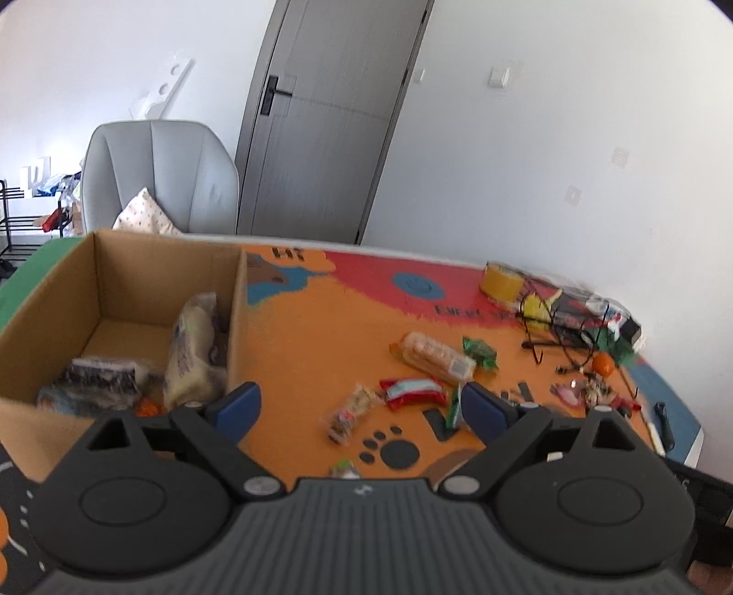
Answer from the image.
Along the viewing direction, how far away is the pale bread pack at (190, 353)? -> Roughly 21.2 cm
Along the viewing direction, how far away is the cardboard box at (238, 321)? -> Roughly 21.1 cm
Along the viewing direction, how far away is the dark packet at (99, 380)? -> Roughly 17.2 cm
Along the viewing direction, how far away is the surface at (499, 89)? -> Roughly 107.4 cm
Along the viewing direction, how far away is the grey chair at (161, 179)? -> Roughly 75.9 cm
Along the viewing direction, how far away is the surface at (448, 236)? -> Roughly 140.0 cm
